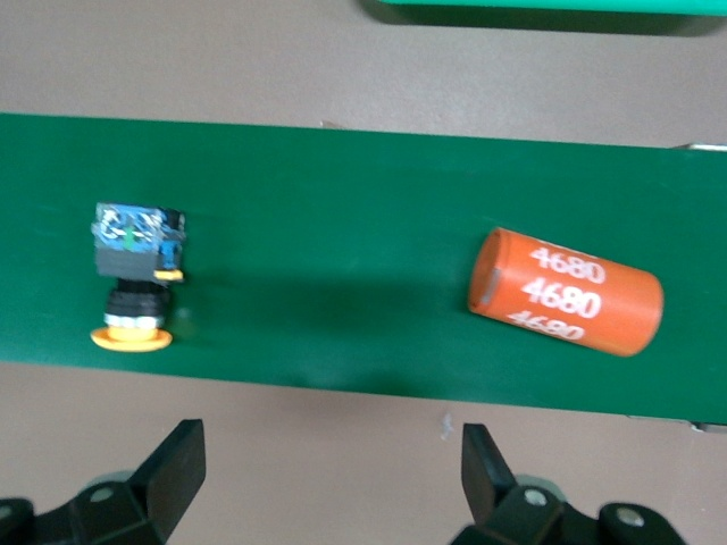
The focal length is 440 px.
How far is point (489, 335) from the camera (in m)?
0.25
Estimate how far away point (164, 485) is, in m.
0.12
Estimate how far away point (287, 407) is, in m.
0.34
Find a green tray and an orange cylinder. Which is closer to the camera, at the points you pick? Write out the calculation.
Green tray: pixel (336, 239), depth ≈ 24.4 cm
Orange cylinder: pixel (559, 292), depth ≈ 21.3 cm
Comparison: 21.3 < 24.4
Closer: orange cylinder
